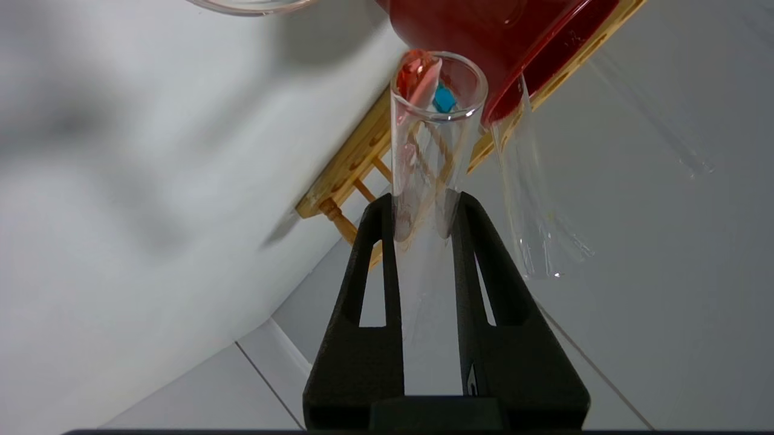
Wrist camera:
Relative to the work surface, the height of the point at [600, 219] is 22 cm.
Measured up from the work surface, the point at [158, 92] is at 0 cm.
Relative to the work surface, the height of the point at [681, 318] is 36 cm.
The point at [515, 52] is 8 cm above the work surface.
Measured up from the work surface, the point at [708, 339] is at 39 cm.
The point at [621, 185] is 20 cm above the work surface.
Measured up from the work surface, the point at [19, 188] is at 0 cm.
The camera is 12 cm above the work surface.
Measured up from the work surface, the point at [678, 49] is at 13 cm.
